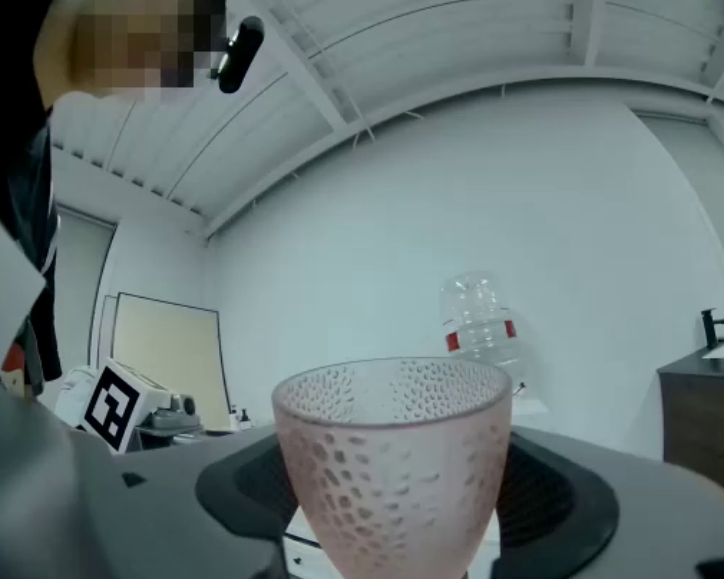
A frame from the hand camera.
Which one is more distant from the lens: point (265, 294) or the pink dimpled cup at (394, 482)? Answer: point (265, 294)
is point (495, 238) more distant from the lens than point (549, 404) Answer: yep
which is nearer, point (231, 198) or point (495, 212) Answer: point (495, 212)
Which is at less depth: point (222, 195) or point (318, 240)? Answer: point (318, 240)
